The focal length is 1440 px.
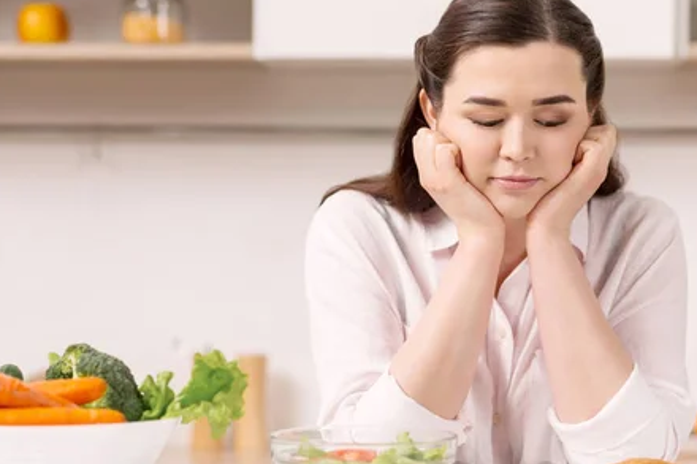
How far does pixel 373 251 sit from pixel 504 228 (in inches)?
7.1

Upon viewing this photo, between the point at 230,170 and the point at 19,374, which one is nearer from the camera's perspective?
the point at 19,374

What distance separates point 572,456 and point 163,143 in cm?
153

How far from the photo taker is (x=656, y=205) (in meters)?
1.76

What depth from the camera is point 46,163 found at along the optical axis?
2.90m

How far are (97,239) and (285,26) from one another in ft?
2.07

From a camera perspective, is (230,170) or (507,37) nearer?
(507,37)

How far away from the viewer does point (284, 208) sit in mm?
2883

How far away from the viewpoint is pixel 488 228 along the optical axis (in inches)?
63.5

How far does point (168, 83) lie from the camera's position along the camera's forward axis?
9.50 ft

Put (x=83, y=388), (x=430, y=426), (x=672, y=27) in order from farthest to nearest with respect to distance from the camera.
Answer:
(x=672, y=27) > (x=430, y=426) > (x=83, y=388)

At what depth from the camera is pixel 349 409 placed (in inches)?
62.5

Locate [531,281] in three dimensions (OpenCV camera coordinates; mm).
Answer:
(211, 57, 1661)

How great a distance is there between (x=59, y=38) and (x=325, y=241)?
118 cm

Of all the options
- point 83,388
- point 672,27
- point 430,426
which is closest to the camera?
point 83,388

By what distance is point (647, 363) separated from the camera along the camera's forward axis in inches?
65.8

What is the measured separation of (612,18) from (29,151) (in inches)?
46.6

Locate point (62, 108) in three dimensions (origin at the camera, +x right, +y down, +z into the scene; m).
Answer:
(-0.58, -0.25, 2.90)

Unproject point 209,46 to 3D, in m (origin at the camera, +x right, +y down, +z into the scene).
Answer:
(-0.25, -0.34, 2.62)

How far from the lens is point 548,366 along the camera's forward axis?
1568mm

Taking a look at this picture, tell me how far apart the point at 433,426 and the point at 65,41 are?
1455mm

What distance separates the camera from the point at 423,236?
1.75m
